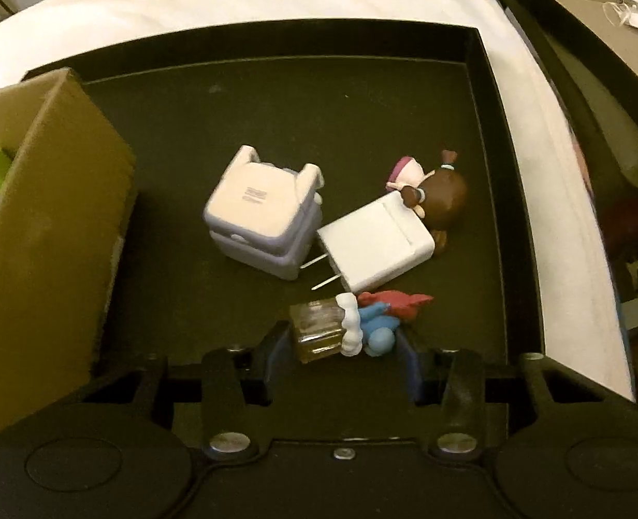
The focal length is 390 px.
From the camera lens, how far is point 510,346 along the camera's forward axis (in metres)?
0.161

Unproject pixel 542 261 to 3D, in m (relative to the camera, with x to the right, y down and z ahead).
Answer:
(0.111, 0.002, 0.170)

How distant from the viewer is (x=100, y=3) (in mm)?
330

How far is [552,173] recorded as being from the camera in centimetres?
18.6

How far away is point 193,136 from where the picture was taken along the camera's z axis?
0.228 meters

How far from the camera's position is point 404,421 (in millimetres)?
157

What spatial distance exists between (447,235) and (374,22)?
15.1 cm

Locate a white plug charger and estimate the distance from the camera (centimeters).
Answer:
[375,249], 16.9 centimeters

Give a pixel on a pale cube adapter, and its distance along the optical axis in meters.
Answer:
(261,218), 0.154 meters

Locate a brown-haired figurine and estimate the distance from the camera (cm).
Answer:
(443,192), 16.8 cm

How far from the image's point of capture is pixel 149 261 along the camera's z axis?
0.197m

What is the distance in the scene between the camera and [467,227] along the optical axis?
188 mm

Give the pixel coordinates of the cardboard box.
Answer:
(44, 218)

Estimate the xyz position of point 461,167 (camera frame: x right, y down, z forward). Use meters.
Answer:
(0.080, -0.051, 0.202)

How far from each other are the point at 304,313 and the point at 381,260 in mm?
50

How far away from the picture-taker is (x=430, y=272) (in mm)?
181

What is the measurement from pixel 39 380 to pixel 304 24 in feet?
0.832

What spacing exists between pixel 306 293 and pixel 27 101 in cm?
17.9

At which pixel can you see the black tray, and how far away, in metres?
(505, 187), 0.180 metres

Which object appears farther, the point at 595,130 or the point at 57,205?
the point at 595,130

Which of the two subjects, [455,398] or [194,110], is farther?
[194,110]

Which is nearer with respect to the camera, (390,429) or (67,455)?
(67,455)
